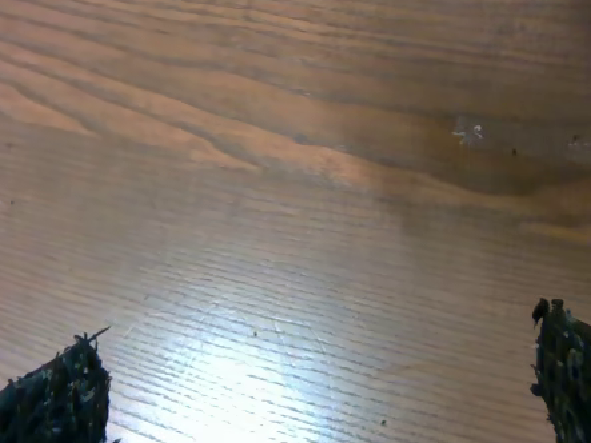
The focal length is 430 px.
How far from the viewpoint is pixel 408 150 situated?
8.96 inches

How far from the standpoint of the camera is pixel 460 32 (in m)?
0.23

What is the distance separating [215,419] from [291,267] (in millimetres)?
94

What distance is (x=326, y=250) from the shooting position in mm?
233

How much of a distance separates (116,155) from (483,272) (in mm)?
215

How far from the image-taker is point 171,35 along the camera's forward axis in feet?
0.83

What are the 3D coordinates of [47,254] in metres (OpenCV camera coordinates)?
(-0.149, 0.020, 0.263)

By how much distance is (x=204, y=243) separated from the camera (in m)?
0.24

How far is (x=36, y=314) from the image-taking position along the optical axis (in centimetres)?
26.2

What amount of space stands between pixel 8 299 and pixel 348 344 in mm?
207

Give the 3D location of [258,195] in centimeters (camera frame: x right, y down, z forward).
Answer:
(-2.1, -1.5, 24.1)

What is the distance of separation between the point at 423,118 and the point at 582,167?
0.08 meters

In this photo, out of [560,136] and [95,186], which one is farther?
[95,186]

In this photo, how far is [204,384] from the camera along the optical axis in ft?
0.80

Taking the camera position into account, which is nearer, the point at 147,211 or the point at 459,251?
the point at 459,251

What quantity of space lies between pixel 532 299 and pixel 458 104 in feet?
0.35

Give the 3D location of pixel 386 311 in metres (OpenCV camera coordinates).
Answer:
(0.048, 0.047, 0.226)

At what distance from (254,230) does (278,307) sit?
1.74 inches

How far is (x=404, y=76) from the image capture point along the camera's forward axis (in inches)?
9.04

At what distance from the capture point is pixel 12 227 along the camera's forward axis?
0.878ft

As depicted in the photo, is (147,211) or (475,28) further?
(147,211)
